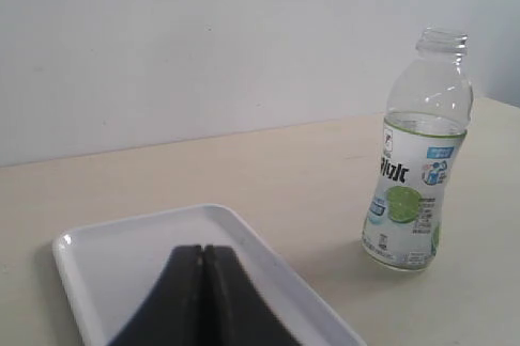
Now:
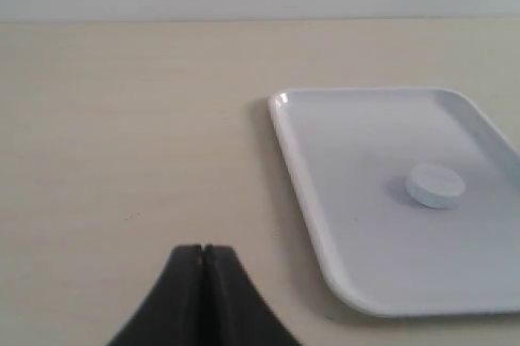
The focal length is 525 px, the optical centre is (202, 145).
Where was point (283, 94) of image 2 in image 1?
[66, 235]
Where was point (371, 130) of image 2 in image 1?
[153, 256]
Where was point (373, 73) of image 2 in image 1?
[153, 198]
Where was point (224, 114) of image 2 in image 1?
[5, 268]
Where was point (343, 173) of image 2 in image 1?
[130, 306]
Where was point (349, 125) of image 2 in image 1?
[133, 254]
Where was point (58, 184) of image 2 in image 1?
out of view
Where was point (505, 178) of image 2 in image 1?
[268, 279]
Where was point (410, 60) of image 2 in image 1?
[183, 181]
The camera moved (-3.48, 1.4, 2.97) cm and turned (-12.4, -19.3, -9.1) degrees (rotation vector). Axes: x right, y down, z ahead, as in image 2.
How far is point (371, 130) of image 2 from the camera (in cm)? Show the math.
In image 1: (153, 256)
Lens distortion: small
With the camera's turn undone = (153, 256) rotated by (12.4, 19.3, 9.1) degrees = (324, 146)
Disparity in x = 324 − 371 = -47 px
Pixels from centre = 324 − 202 = 122 px
Depth = (focal length × move right − pixels from centre × move ahead) / disparity = (525 × (-3.48) − 122 × 2.97) / (-47) = (-1827 − 362.34) / (-47) = -2189.34 / (-47) = 46.6 cm
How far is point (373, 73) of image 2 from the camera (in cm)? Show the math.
In image 1: (153, 198)
Lens distortion: small
With the camera's turn undone = (153, 198) rotated by (12.4, 19.3, 9.1) degrees = (334, 89)
Disparity in x = 334 − 373 = -39 px
Pixels from centre = 334 − 202 = 132 px
Depth = (focal length × move right − pixels from centre × move ahead) / disparity = (525 × (-3.48) − 132 × 2.97) / (-39) = (-1827 − 392.04) / (-39) = -2219.04 / (-39) = 56.9 cm
